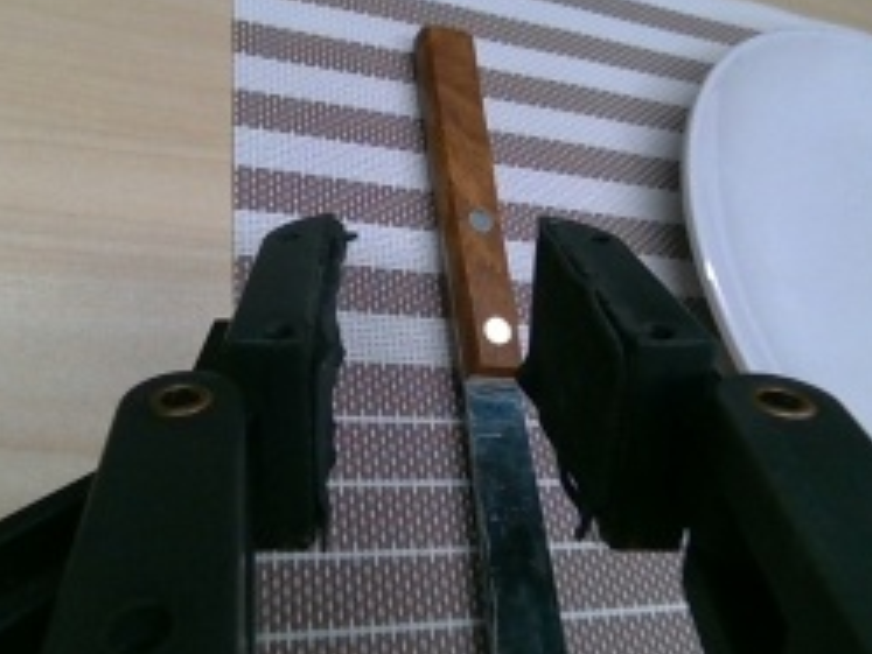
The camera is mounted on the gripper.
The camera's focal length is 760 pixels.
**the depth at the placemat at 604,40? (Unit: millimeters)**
241 mm

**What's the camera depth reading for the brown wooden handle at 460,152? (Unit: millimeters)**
183 mm

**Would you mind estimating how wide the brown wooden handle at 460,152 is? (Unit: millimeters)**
13 mm

